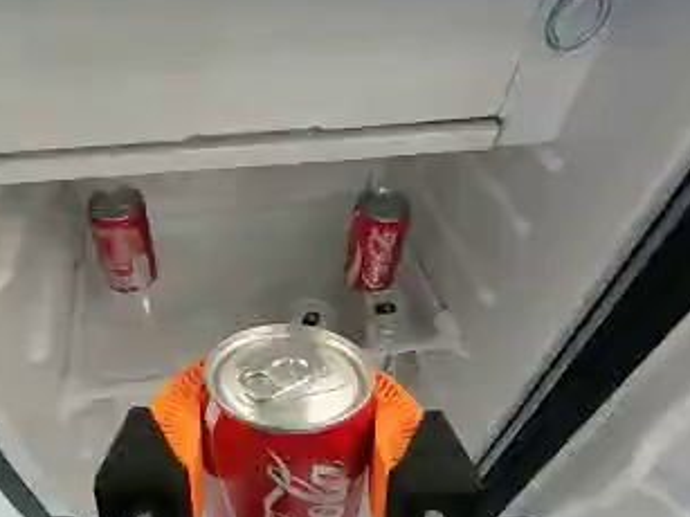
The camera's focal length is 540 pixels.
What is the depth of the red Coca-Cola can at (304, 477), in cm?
16.5
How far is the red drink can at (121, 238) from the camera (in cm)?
56.1
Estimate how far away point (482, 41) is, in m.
0.31
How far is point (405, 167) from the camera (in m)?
0.62
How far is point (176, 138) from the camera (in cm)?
31.6
